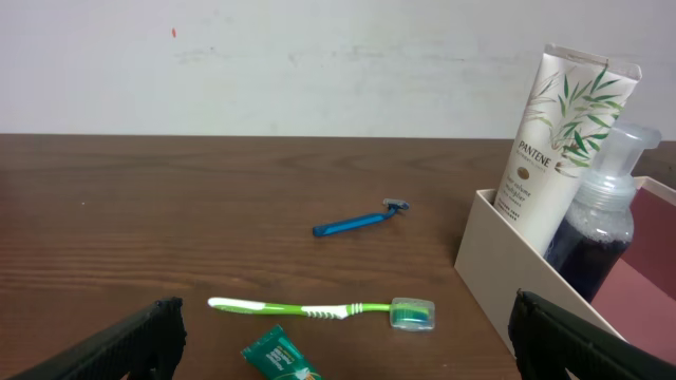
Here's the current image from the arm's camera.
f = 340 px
- Please say if the green tube near [273, 354] is on the left or right of the tool.
- I'm going with left.
- Along the direction of approach, how far does the green tube near [273, 354] lie ahead of the tips in mm?
- 102 mm.
